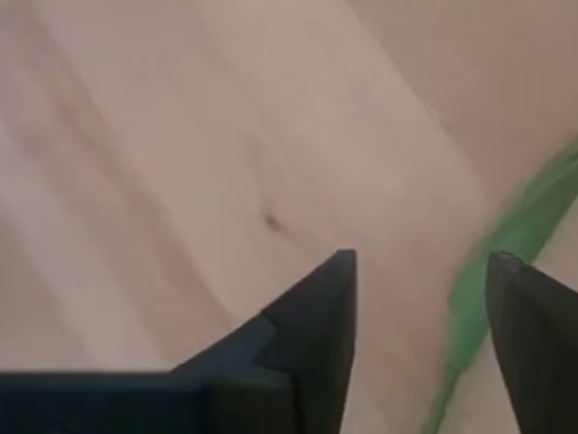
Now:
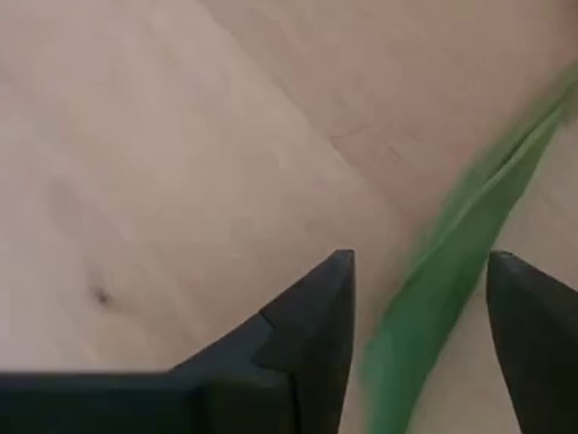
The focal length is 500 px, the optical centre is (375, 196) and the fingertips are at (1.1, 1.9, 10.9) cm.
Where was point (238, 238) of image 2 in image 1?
[372, 195]
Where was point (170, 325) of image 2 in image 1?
[316, 249]
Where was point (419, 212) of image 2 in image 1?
[506, 194]
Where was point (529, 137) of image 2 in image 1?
out of view
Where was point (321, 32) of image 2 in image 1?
[446, 49]
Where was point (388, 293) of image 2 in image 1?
[471, 255]
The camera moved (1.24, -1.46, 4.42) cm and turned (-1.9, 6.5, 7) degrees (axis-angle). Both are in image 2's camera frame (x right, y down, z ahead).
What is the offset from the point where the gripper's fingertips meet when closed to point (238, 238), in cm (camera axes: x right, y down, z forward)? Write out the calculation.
Match in image 1: (372, 195)
Lens distortion: small
Corrected for the turn = (372, 195) rotated by (1.9, -6.5, -7) degrees = (314, 182)
Disparity in x = 314 - 238 = 76 px
Pixels from centre = 314 - 375 = -61 px
Depth = (focal length × move right - pixels from centre × move ahead) / disparity = (500 × 1.24 - (-61) × 4.42) / 76 = (620 - (-269.62)) / 76 = 889.62 / 76 = 11.7 cm
Right of the camera = (x - centre x) × depth / focal length = (238 - 375) × 11.7 / 500 = -3.2 cm
Down from the camera = (y - centre y) × depth / focal length = (238 - 196) × 11.7 / 500 = 1.0 cm
From the fingertips = (right, down, depth) - fingertips = (-3.2, 1.0, 11.7) - (1.1, 1.9, 10.9) = (-4.3, -0.9, 0.8) cm
Between the fingers? maybe
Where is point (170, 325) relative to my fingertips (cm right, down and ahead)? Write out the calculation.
Match in image 1: (316, 249)
Lens distortion: small
Corrected for the turn = (316, 249) rotated by (1.9, -6.5, -7) degrees = (264, 244)
Disparity in x = 264 - 170 = 94 px
Pixels from centre = 264 - 375 = -111 px
Depth = (focal length × move right - pixels from centre × move ahead) / disparity = (500 × 1.24 - (-111) × 4.42) / 94 = (620 - (-490.62)) / 94 = 1110.62 / 94 = 11.8 cm
Right of the camera = (x - centre x) × depth / focal length = (170 - 375) × 11.8 / 500 = -4.8 cm
Down from the camera = (y - centre y) × depth / focal length = (325 - 196) × 11.8 / 500 = 3.0 cm
From the fingertips = (right, down, depth) - fingertips = (-4.8, 3.0, 11.8) - (1.1, 1.9, 10.9) = (-5.9, 1.1, 0.9) cm
Between the fingers? no
